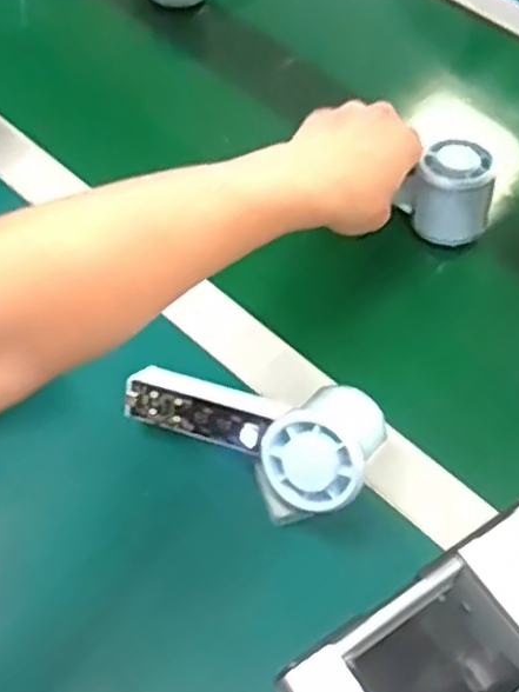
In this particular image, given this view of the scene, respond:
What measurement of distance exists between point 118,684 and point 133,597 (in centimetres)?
4.6

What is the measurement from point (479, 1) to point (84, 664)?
2.263 ft

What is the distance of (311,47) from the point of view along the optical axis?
107.7 centimetres

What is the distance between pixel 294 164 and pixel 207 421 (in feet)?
0.516

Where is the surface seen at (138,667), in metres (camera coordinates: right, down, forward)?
(-0.066, 0.178, 0.448)

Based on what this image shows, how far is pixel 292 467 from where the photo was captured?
1.422 feet

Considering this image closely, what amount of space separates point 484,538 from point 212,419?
198mm

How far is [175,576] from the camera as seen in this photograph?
46.7cm

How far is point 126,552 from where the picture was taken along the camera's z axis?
0.472m

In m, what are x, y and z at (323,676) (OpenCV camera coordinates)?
(0.023, 0.116, 0.282)

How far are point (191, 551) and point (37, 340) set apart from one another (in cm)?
18.3

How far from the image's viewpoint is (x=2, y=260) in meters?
0.327

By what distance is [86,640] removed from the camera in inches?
17.96

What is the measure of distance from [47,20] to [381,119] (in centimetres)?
44.9

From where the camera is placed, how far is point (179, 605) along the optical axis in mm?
460

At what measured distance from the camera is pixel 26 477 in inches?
18.83

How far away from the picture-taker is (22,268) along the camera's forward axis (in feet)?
1.090

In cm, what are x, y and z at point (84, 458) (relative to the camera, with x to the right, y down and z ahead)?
(-10.3, 6.7, 48.2)
